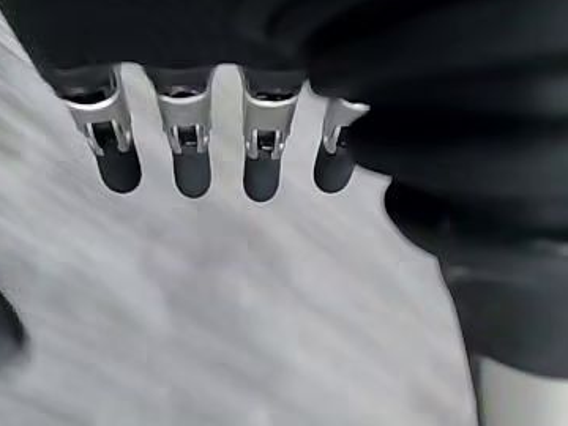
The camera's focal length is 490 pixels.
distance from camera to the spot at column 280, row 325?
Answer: Depth: 66.7 cm.
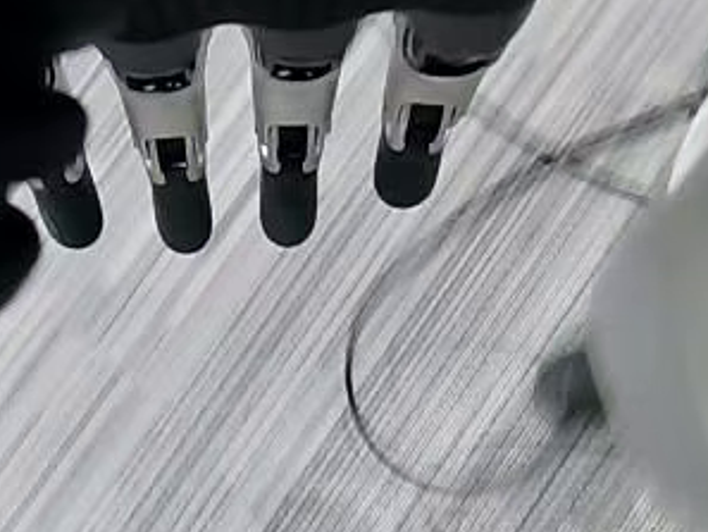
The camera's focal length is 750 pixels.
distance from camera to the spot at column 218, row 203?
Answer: Depth: 71.9 cm.
